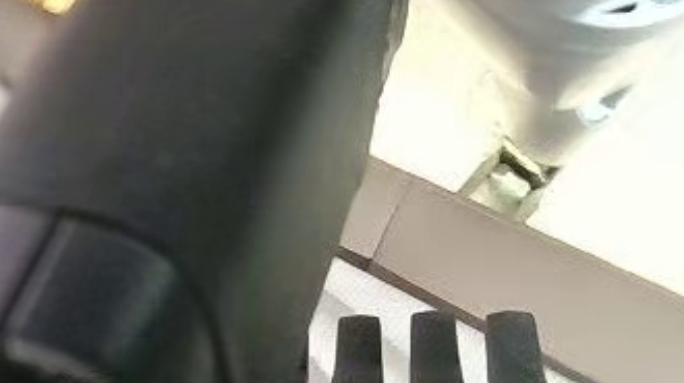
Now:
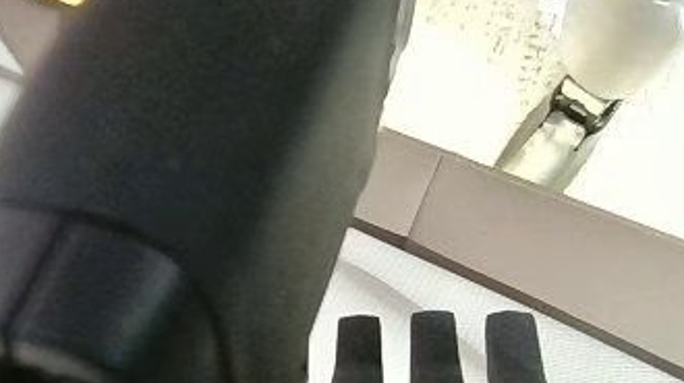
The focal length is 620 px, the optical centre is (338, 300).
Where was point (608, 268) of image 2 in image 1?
[570, 300]
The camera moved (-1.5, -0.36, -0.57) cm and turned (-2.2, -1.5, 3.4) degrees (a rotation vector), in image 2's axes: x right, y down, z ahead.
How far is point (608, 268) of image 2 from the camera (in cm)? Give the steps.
Same point in image 1: (570, 300)
Lens distortion: small
Without the rotation = (570, 300) rotated by (2.2, 1.5, -3.4) degrees = (588, 262)
Shift in x = 588 − 608 = -20 px
Pixels from centre = 588 − 338 = 250 px
Depth = (focal length × move right − pixels from centre × move ahead) / shift = (620 × (-1.5) − 250 × (-0.57)) / (-20) = (-930 − (-142.5)) / (-20) = -787.5 / (-20) = 39.4 cm
